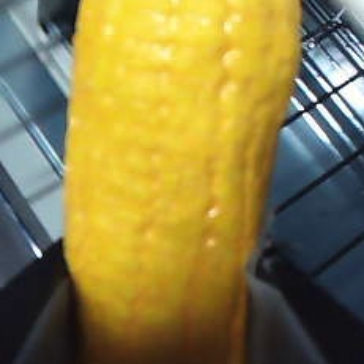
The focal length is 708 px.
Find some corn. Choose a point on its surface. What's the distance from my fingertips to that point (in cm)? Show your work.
Where the fingertips would meet: pixel (162, 257), depth ≈ 13.4 cm
Corn: pixel (183, 90), depth ≈ 9.9 cm
Ahead = object depth - fingertip depth = 9.9 - 13.4 = -3.5 cm
Right of the fingertips ≈ 0.3 cm
Down from the fingertips ≈ -3.0 cm
Distance = √(ahead² + right² + down²) = √((-3.5)² + 0.3² + (-3.0)²) = 4.6 cm
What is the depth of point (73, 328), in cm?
11.7
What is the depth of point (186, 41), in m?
0.097
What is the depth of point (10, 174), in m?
0.302
